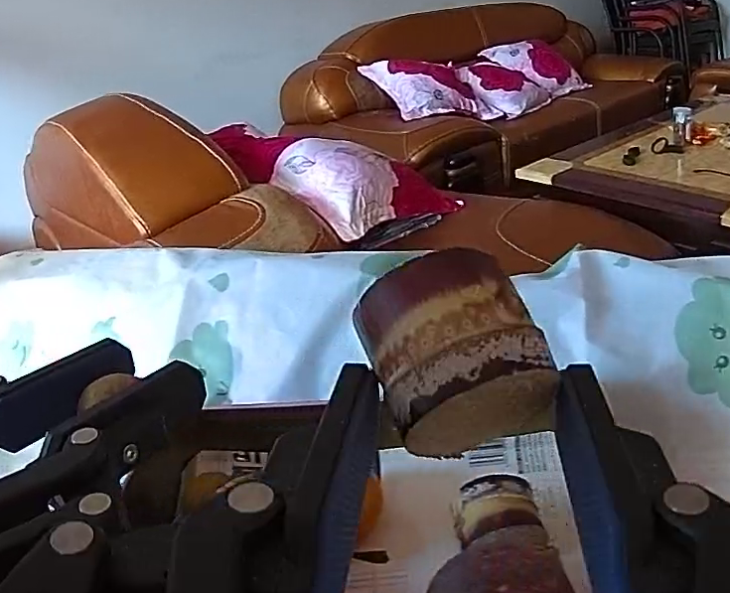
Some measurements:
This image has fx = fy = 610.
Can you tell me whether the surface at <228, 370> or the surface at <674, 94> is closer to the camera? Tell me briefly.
The surface at <228, 370>.
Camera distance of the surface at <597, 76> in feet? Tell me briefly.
The camera is 10.1 ft from the surface at <597, 76>.
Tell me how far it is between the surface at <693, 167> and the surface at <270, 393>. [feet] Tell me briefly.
Looks like 5.1 ft.
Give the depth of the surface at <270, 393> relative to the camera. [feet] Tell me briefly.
About 1.1 ft.
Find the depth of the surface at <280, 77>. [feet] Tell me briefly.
Close to 8.8 ft.
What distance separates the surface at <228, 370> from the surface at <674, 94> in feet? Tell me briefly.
~11.3 ft
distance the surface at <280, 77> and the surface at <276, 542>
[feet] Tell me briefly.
Just about 9.3 ft.
